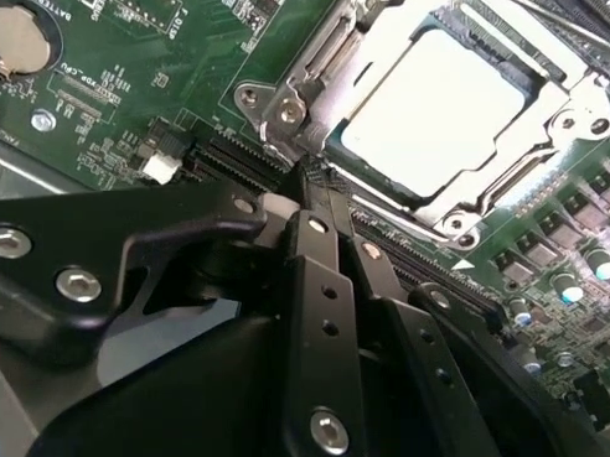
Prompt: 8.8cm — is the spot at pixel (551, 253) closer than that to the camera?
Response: No.

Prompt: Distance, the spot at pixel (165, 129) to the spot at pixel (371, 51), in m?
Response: 0.063m.

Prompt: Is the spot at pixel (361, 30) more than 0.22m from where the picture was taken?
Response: No.

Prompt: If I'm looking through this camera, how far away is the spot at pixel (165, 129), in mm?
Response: 143mm.

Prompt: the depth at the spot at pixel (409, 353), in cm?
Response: 8.8cm.

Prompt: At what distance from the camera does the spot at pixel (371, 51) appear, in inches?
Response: 5.4in.

